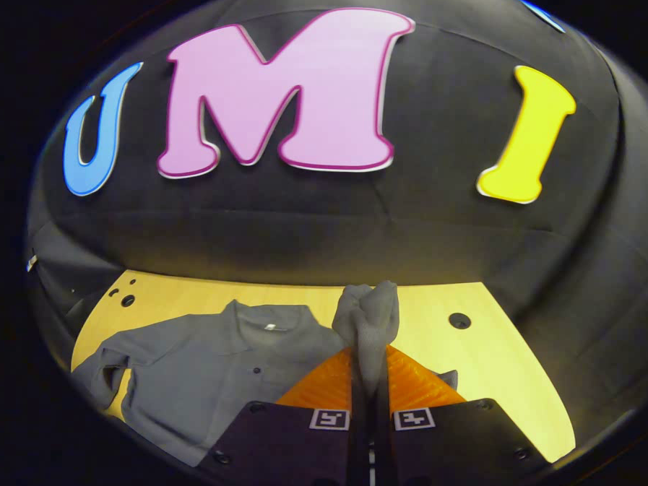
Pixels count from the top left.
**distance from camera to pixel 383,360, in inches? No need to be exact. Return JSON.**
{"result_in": 4}

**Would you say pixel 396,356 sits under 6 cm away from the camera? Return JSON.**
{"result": false}

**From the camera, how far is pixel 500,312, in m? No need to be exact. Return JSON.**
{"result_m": 0.41}

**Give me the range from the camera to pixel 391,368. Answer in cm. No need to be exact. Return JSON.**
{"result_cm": 10}

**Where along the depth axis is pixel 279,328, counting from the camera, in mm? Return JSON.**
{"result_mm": 411}

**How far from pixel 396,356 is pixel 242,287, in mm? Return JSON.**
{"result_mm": 485}

